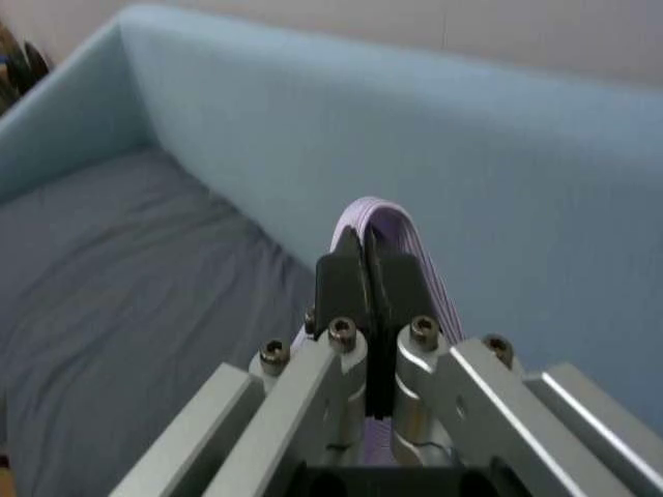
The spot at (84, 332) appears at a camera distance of 66 cm.
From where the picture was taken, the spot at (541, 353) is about 49 cm away.
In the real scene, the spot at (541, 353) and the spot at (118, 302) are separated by 79 cm, point to point.
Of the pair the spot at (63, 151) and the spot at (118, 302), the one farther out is the spot at (63, 151).
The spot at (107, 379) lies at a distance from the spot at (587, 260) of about 75 cm.
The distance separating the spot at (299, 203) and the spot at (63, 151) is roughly 88 cm.
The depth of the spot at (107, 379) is 59 cm.
